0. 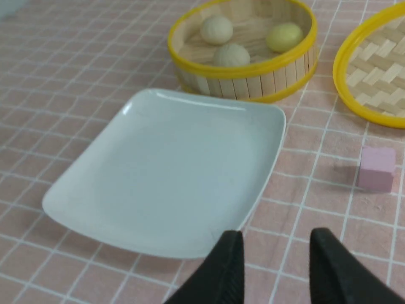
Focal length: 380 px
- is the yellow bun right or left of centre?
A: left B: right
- B
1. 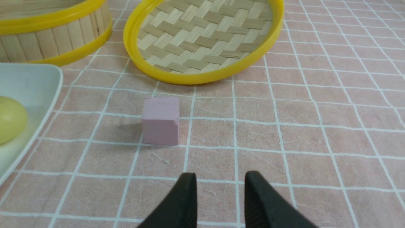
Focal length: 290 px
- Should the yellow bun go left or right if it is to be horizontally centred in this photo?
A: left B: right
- B
